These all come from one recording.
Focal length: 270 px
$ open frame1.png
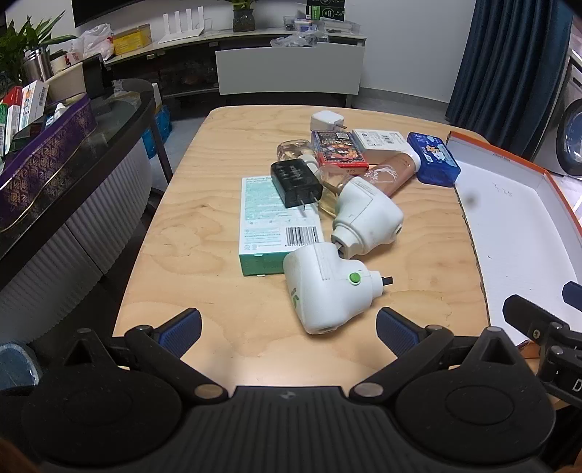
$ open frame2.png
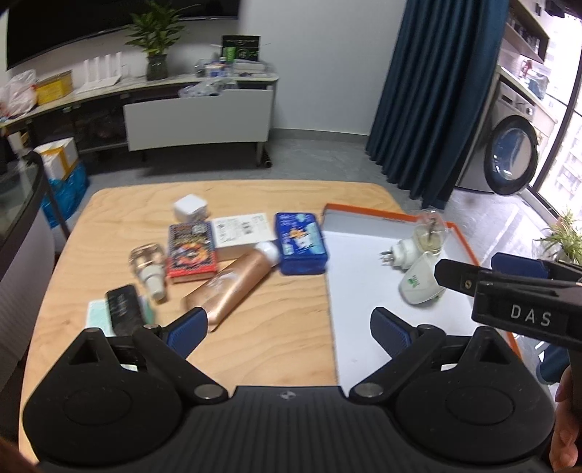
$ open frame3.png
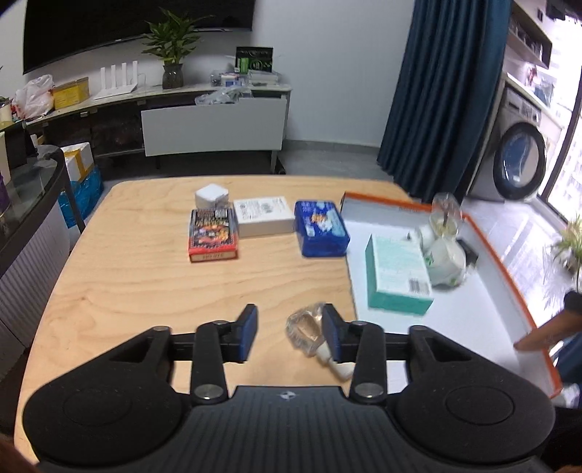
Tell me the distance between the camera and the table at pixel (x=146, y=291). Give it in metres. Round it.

0.27 m

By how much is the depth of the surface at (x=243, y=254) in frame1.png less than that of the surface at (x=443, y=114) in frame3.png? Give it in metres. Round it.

0.83 m

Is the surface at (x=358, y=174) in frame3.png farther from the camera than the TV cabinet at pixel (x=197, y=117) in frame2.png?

Yes

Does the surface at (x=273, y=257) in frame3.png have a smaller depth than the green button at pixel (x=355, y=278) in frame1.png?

No

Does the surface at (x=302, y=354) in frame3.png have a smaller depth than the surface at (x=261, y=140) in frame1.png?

Yes

